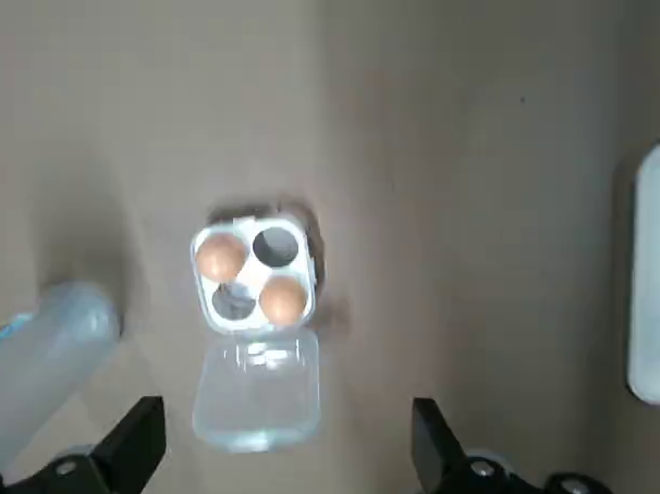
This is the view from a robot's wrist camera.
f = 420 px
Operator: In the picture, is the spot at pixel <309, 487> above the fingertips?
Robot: No.
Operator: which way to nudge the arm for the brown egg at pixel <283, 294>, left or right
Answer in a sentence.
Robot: The answer is left.
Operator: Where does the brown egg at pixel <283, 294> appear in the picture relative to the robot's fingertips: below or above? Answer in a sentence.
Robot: The brown egg at pixel <283, 294> appears above the robot's fingertips in the picture.
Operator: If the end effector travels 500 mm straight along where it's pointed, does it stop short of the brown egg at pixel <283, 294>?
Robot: no
